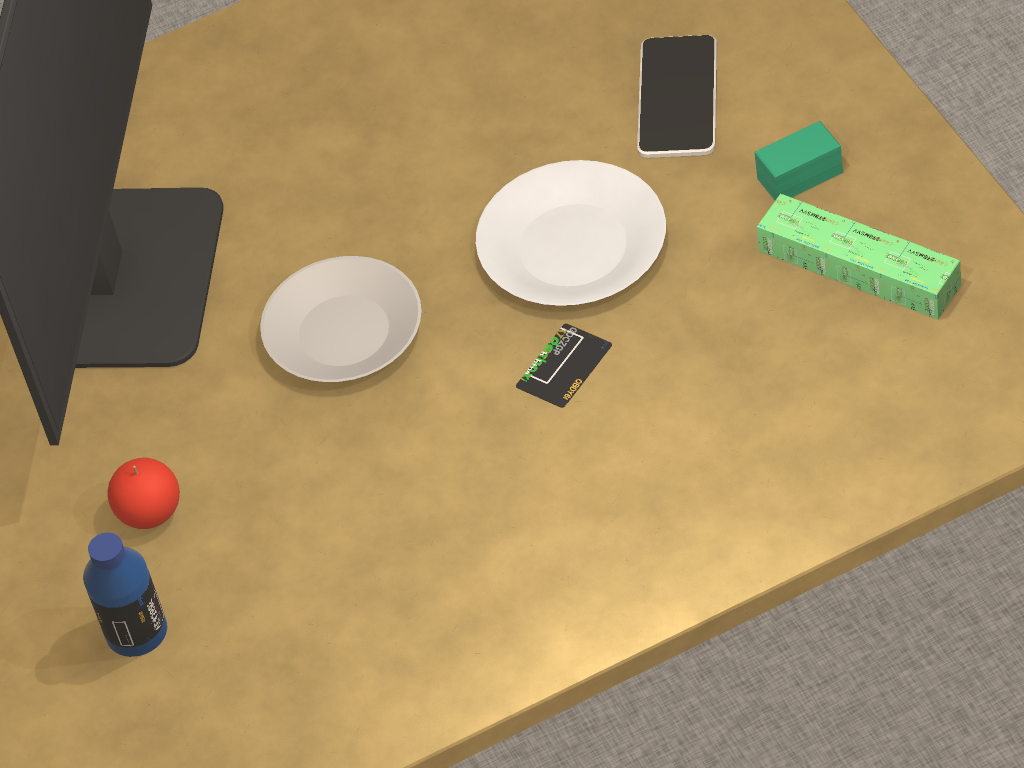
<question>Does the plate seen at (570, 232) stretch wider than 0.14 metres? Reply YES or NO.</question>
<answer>YES</answer>
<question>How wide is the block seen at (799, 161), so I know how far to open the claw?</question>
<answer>about 0.05 metres</answer>
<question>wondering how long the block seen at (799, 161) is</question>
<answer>about 0.08 metres</answer>
